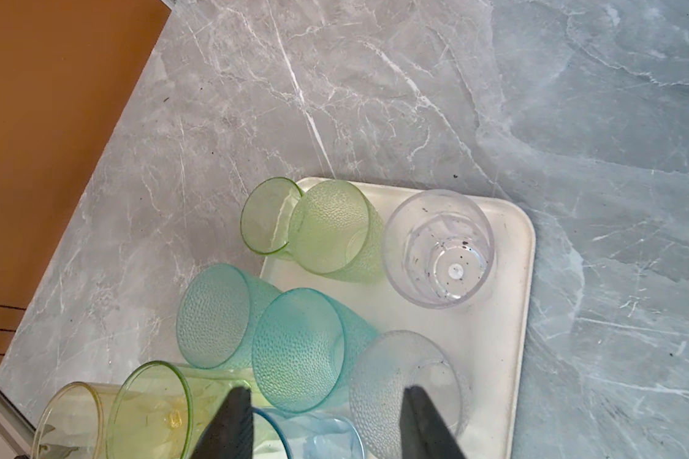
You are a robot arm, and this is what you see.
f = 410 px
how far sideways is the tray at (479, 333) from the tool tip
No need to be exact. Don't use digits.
Right by thirteen centimetres
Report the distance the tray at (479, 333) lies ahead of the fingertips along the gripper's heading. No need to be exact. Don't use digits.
Nineteen centimetres
